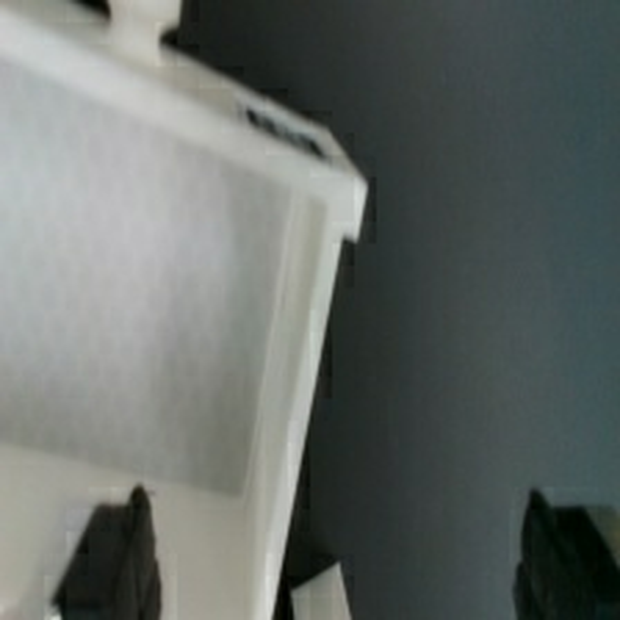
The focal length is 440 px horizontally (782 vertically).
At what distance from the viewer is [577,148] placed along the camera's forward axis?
6.43 inches

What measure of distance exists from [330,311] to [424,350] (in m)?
0.04

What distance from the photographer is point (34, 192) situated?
0.425 feet

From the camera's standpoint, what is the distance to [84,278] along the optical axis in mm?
137

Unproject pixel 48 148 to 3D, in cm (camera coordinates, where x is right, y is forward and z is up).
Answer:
(-7.8, 12.8, 2.6)

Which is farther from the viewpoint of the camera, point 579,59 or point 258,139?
point 579,59

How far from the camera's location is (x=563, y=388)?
0.19 m

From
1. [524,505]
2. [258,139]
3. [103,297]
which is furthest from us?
[524,505]

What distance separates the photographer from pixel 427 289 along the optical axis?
0.537 ft

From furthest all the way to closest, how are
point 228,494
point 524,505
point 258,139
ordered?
point 524,505 → point 228,494 → point 258,139

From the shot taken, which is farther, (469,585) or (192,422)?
(469,585)

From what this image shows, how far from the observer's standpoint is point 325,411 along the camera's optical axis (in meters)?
0.17

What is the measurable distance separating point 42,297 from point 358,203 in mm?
100

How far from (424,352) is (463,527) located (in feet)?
0.18

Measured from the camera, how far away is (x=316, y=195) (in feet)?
0.34

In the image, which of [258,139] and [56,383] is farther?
[56,383]

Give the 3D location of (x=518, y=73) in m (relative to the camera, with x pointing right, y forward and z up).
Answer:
(0.071, 0.153, 0.045)

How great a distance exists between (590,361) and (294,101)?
0.462ft

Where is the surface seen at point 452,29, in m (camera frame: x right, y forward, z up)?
(0.046, 0.145, 0.051)

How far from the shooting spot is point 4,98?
123mm

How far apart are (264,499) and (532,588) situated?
7.6 cm

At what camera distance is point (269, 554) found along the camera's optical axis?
122 millimetres

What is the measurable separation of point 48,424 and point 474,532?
169 millimetres
